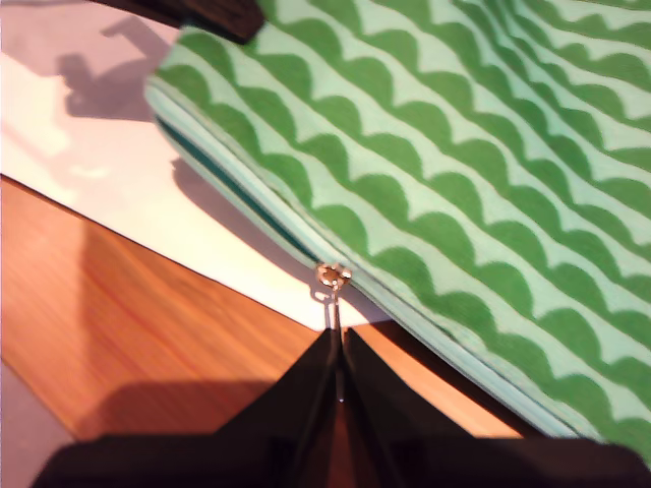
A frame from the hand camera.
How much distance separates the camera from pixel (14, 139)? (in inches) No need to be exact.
7 in
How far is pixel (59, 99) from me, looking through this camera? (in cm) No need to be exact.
20 cm
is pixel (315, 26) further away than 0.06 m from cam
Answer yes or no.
yes
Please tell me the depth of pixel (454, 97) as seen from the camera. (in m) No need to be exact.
0.14 m
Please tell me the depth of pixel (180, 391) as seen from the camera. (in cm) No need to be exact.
14 cm
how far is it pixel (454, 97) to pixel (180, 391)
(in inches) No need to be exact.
5 in
